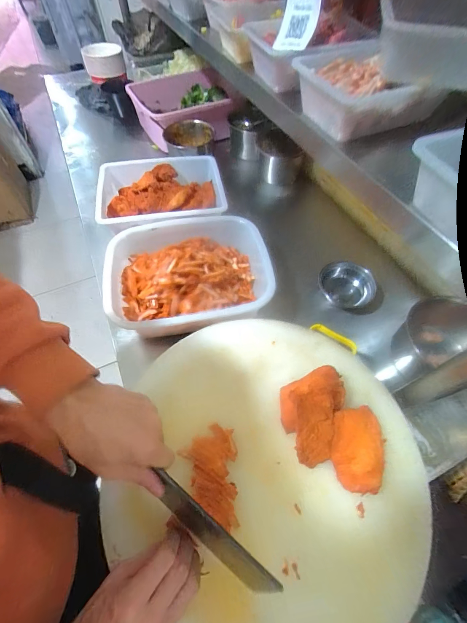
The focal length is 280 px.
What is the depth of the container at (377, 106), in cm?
39.5
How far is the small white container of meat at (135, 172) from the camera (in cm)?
74.9
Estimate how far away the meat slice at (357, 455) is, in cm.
36.9
